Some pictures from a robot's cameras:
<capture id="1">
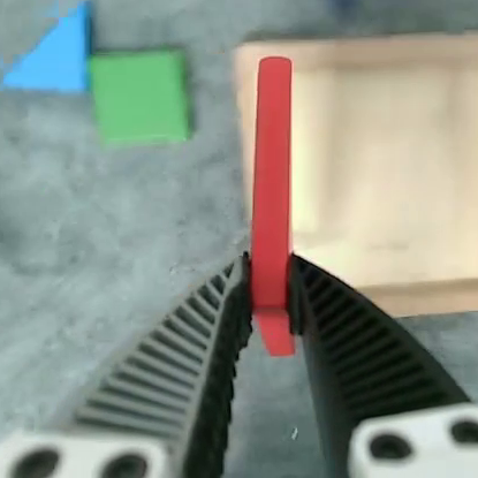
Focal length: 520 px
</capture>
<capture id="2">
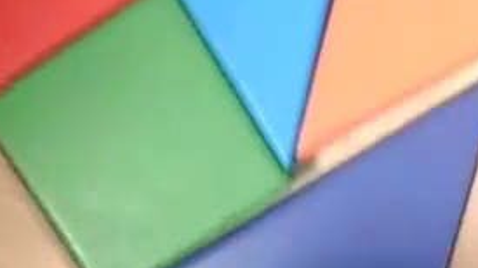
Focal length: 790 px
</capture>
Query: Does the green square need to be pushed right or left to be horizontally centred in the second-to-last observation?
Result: Right.
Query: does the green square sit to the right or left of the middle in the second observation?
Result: Left.
